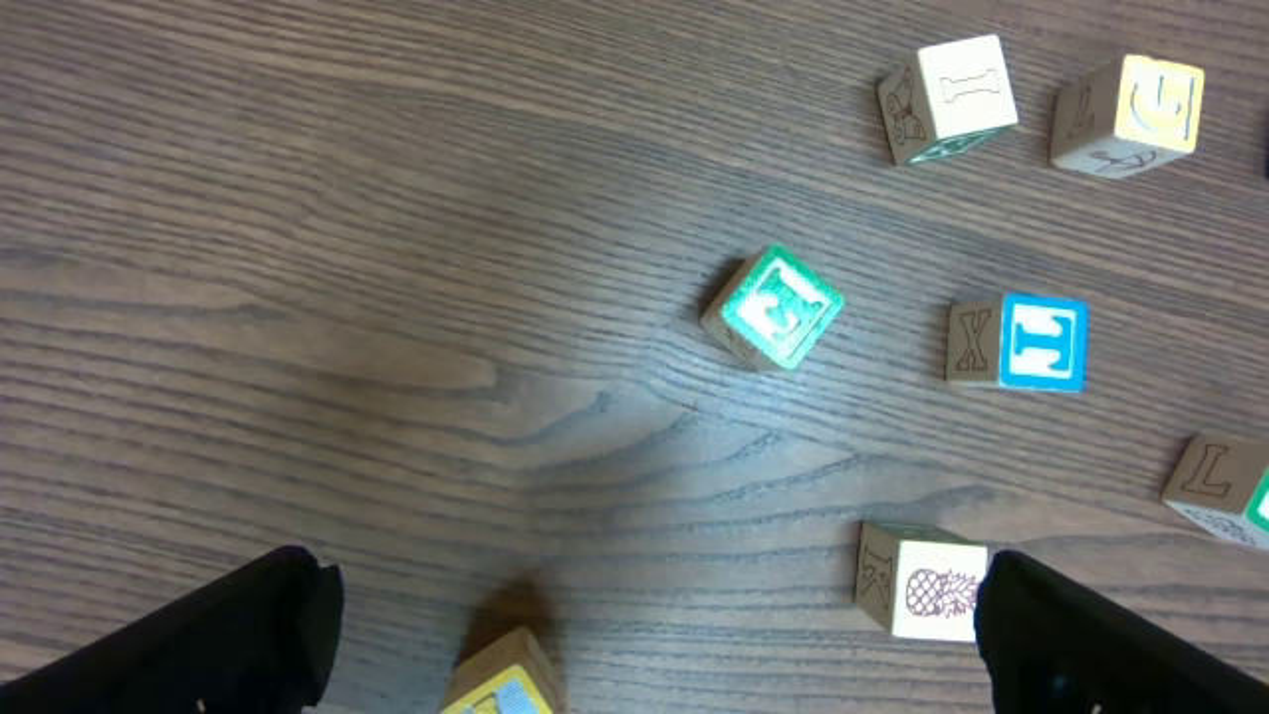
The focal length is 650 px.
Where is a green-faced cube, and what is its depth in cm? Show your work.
Pixel: (776, 308)
Opposite edges: (732, 278), (813, 345)
Size in the image = √((813 - 732)² + (345 - 278)²) = 105 px
Real size ≈ 3.3 cm
Distance from the camera = focal length × real size / size in the image = 650 × 3.3 / 105 = 20.4 cm
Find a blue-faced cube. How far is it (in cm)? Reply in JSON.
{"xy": [1041, 342], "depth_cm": 21.0}
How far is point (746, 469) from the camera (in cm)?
23.0
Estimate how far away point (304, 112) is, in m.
0.22
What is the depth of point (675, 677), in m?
0.22
